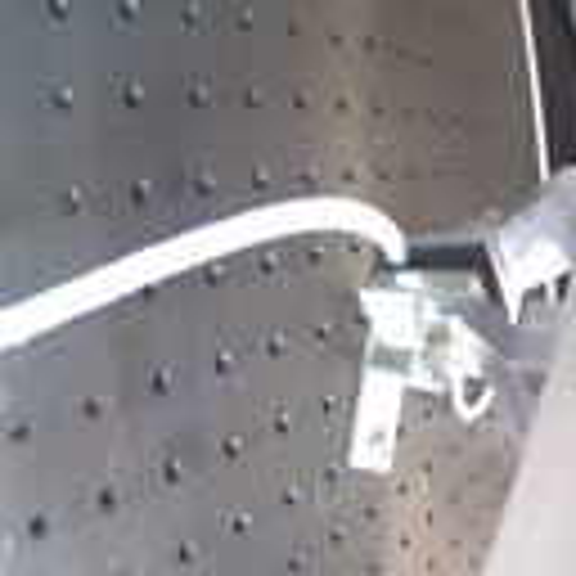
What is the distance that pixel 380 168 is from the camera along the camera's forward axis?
0.229 metres

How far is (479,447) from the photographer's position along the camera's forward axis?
0.293 m

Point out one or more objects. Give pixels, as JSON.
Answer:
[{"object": "cable", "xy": [204, 254]}]

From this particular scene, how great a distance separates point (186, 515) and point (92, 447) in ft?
0.136

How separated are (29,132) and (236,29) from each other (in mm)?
86

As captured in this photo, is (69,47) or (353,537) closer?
(69,47)

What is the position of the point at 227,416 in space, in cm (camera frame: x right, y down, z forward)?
(-2.1, 3.7, 17.5)

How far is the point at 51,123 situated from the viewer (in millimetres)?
135

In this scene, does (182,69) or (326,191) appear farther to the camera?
(326,191)

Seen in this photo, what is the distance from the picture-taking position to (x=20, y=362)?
0.129 m

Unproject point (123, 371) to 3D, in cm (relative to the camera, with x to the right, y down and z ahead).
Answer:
(-5.3, 2.1, 15.1)

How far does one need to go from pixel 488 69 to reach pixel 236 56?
8.40 inches

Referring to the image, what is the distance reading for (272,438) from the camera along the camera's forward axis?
0.617 ft

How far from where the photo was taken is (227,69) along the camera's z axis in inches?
6.88

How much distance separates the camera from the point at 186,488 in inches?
6.46

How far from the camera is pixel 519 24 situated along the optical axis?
0.347 metres

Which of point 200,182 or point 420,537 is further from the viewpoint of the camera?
point 420,537

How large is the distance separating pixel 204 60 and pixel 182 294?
67 millimetres
